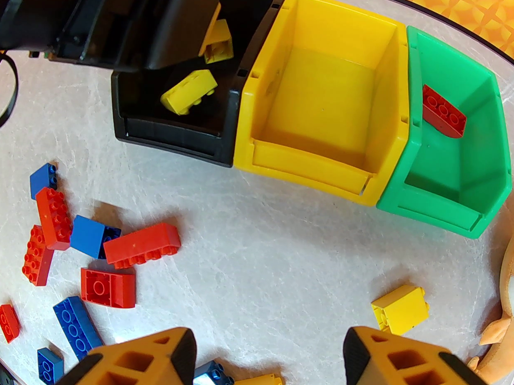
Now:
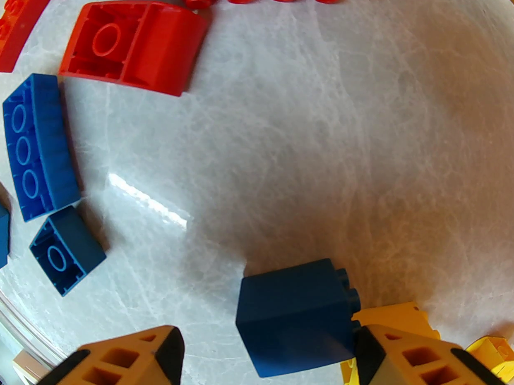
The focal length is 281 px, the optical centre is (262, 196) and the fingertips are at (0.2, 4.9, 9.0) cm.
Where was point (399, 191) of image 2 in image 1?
[233, 325]
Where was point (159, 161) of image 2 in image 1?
[135, 332]
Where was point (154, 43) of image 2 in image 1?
[118, 290]
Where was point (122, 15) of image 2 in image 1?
[101, 277]
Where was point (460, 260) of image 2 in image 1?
[292, 347]
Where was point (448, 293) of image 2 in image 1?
[297, 365]
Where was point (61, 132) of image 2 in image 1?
[89, 322]
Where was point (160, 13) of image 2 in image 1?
[115, 278]
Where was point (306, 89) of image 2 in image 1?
[179, 295]
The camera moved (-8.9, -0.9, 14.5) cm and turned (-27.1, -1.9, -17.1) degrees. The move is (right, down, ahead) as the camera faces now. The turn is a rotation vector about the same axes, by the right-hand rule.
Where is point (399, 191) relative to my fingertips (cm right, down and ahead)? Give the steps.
Match in image 1: (233, 325)
Lens distortion: too large to triangulate
Depth ≈ 10.4 cm
Right of the camera ≈ 5.5 cm
Down from the camera ≈ -0.2 cm
Offset = (right, down, depth) - fingertips = (5.5, -0.2, 10.4) - (0.2, 4.9, 9.0) = (5.3, -5.1, 1.4) cm
Between the fingers? no
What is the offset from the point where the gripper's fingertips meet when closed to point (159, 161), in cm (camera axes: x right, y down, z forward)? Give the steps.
Match in image 1: (135, 332)
Lens distortion: too large to triangulate
Depth ≈ 10.7 cm
Right of the camera ≈ -4.2 cm
Down from the camera ≈ -1.4 cm
Offset = (right, down, depth) - fingertips = (-4.2, -1.4, 10.7) - (0.2, 4.9, 9.0) = (-4.4, -6.3, 1.7) cm
Between the fingers? no
